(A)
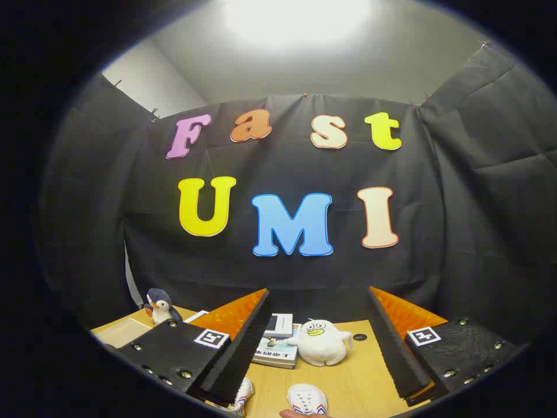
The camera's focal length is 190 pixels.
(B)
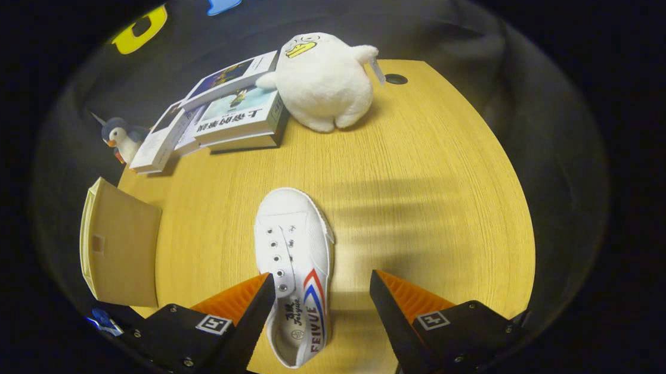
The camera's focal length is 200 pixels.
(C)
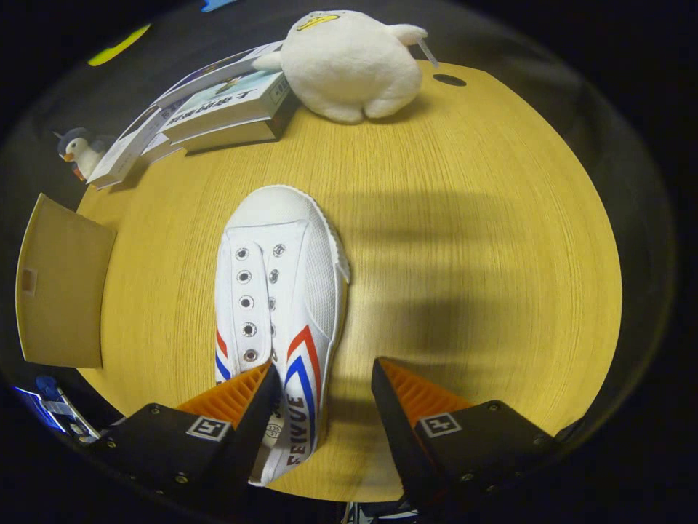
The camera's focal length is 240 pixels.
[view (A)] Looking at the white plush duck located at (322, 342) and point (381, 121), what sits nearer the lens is the white plush duck located at (322, 342).
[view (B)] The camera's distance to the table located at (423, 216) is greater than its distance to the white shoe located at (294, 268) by 53 mm.
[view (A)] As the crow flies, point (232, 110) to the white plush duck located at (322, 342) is 1410 mm.
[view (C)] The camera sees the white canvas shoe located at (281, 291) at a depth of 133 mm.
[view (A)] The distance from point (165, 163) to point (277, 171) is 799 mm.
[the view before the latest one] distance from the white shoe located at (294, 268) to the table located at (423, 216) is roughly 169 mm
